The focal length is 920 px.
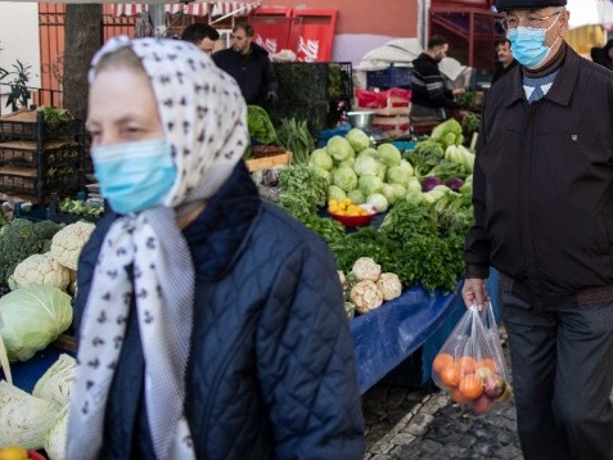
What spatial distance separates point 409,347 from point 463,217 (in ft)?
4.82

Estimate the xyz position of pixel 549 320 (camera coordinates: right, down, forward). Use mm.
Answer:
(908, 339, 3406)

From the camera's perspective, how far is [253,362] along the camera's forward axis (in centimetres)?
177

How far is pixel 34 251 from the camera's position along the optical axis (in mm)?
4646

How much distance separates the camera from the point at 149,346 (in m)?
1.70

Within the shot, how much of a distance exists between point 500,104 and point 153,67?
6.99 feet

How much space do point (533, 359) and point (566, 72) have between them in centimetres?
108

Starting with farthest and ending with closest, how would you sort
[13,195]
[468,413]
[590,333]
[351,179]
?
[351,179] → [13,195] → [468,413] → [590,333]

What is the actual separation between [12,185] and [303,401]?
181 inches

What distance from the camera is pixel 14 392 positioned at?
3207 mm

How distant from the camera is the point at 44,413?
3172mm

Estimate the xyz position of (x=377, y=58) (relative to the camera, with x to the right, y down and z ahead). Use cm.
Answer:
(100, -242, 1290)

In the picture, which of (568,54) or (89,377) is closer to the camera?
(89,377)

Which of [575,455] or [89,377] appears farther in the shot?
[575,455]

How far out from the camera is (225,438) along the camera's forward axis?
1.76m

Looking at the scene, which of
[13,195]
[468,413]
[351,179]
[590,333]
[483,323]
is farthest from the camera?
[351,179]

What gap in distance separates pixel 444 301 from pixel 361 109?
4349mm

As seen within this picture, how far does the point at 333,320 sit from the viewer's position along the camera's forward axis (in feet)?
5.84

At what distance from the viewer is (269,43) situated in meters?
15.5

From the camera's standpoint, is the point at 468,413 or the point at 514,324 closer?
the point at 514,324

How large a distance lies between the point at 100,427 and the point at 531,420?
2154mm

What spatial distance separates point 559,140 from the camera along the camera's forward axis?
3.23 meters

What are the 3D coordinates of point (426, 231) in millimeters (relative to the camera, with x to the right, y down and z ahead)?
(730, 12, 5582)
